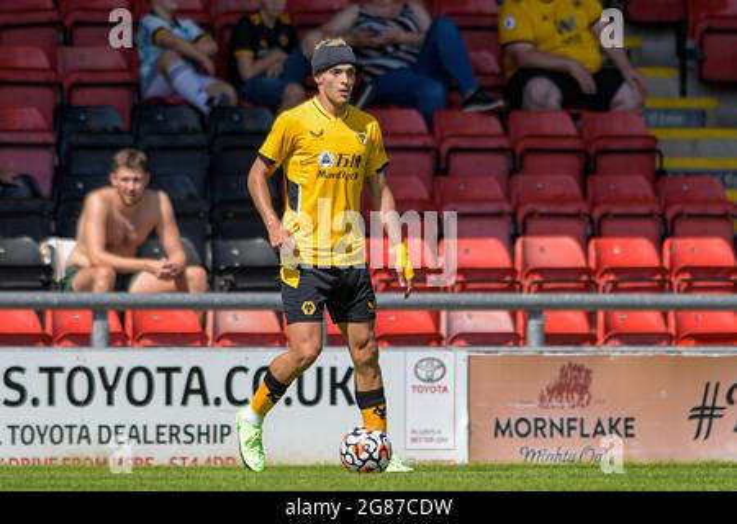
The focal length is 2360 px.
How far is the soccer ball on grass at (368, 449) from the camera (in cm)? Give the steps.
Edge pixels: (339, 449), (391, 449)
Real span ≈ 26.1 cm
Span in pixels = 391 - 339 = 52 px
Distance = focal length · real span / span in pixels = 2360 · 26.1 / 52 = 1184.5 cm
